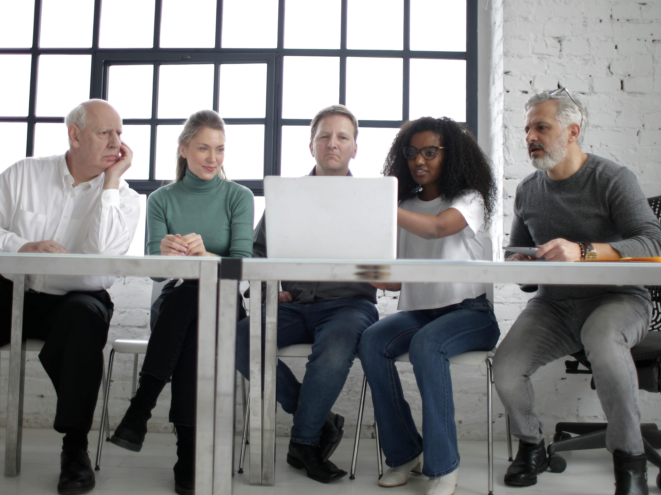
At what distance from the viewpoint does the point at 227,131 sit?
3180 mm

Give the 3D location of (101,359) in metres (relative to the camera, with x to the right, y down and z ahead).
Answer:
(-0.70, 0.34, 1.99)

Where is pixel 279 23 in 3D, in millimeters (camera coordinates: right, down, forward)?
(-257, -1116, 3197)

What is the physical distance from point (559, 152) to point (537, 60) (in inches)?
33.9

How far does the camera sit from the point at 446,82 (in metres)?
3.21

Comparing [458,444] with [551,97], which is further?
[458,444]

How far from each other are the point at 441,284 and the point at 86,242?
3.89ft

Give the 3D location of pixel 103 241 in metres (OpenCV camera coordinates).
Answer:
(-0.76, -0.02, 2.15)

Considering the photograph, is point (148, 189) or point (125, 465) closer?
point (125, 465)

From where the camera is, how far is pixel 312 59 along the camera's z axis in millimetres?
3206

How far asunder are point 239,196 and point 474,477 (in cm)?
125

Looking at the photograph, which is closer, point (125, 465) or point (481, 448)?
point (125, 465)

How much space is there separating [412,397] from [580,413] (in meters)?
0.72

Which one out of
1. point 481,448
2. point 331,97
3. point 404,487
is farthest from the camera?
point 331,97

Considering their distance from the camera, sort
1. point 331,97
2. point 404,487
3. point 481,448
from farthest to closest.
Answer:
point 331,97, point 481,448, point 404,487

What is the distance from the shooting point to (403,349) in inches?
83.0

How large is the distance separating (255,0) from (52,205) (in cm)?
157

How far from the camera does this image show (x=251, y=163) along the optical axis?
3168 mm

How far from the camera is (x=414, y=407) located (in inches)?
115

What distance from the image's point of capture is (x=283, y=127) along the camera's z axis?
318cm

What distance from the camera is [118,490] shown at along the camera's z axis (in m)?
1.97

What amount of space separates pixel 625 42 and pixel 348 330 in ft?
6.08

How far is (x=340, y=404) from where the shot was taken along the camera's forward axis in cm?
291
